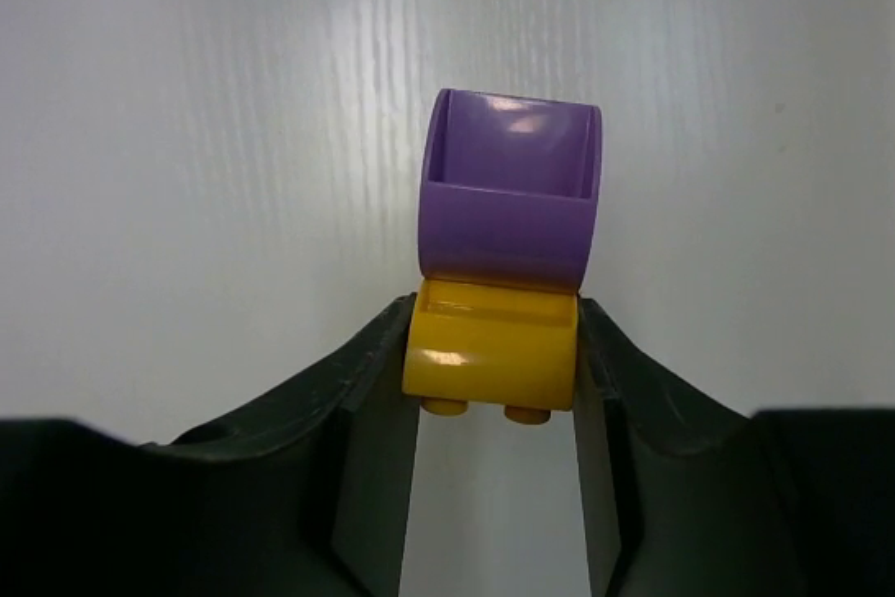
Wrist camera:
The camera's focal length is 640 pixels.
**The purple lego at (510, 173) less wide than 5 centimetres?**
yep

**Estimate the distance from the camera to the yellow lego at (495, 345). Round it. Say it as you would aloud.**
twelve centimetres

